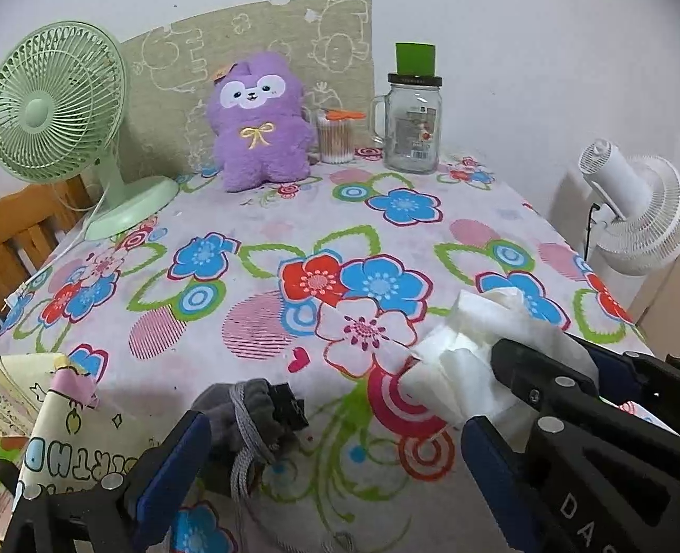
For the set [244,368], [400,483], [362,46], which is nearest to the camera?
[400,483]

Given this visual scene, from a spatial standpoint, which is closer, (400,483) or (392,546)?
(392,546)

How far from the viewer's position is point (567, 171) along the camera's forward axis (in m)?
0.60

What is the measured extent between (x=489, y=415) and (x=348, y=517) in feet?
0.27

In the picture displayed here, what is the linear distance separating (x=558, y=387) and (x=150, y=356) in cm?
24.4

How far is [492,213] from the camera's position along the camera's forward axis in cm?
34.5

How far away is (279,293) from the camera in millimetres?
248

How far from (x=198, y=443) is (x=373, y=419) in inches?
4.01

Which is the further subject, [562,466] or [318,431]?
[318,431]

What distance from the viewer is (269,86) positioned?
15.33 inches

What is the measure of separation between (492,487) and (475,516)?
0.286 ft

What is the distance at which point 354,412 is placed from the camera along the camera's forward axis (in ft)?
0.55

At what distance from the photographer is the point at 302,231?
0.32 meters

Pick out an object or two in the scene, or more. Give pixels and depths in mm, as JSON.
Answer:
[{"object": "yellow gift bag", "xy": [68, 430], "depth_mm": 69}, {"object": "grey drawstring pouch", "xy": [246, 415], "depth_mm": 130}]

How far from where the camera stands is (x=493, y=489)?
6.1 cm

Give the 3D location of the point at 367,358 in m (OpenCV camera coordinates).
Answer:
(0.017, 0.051, 0.197)

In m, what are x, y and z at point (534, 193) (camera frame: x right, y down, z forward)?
(0.443, -0.206, 0.633)

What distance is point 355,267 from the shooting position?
0.27 meters
